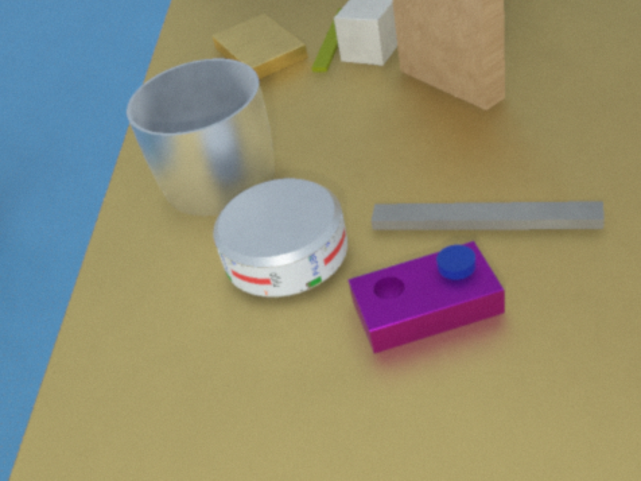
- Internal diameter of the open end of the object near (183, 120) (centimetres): 9.1
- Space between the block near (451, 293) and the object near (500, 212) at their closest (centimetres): 3.2
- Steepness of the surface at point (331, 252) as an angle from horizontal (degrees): 90
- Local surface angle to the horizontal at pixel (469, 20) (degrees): 90
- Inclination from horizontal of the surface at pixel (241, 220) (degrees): 0
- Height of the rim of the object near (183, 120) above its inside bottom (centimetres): 7.2
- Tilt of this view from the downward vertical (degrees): 49
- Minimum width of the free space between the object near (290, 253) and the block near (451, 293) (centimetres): 2.4
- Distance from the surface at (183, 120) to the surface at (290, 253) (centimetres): 19.3
